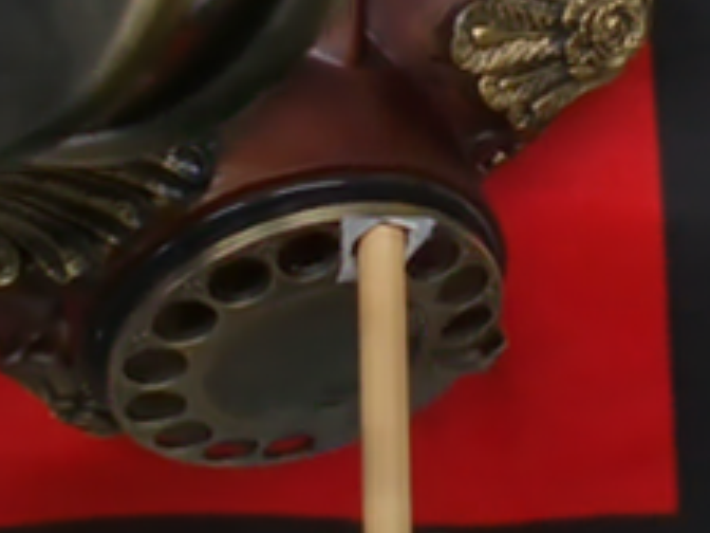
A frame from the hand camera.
Please tell me the depth of the spot at pixel <619, 61> as seen from the camera.
(1) 156 millimeters
(2) 311 millimeters
Answer: 2
Please tell me the depth of the spot at pixel <163, 518> as seen from the camera.
(1) 213 millimeters
(2) 411 millimeters
Answer: 2
Please tell me the depth of the spot at pixel <191, 318> as seen from the camera.
(1) 157 millimeters
(2) 483 millimeters
(3) 89 millimeters
(4) 275 millimeters
Answer: 4
Please tell me the depth of the spot at pixel <702, 521> as seen from the camera.
(1) 1474 millimeters
(2) 936 millimeters
(3) 377 millimeters
(4) 594 millimeters
Answer: 3
Please tell me the depth of the spot at pixel <530, 414> as seen from the camera.
(1) 377 millimeters
(2) 236 millimeters
(3) 147 millimeters
(4) 92 millimeters
Answer: 1
Please tell me the depth of the spot at pixel <651, 461> as seen from the camera.
(1) 695 millimeters
(2) 374 millimeters
Answer: 2
Is the spot at pixel <407, 226> in excess of 180 millimeters from the lens?
(1) Yes
(2) No
Answer: 1
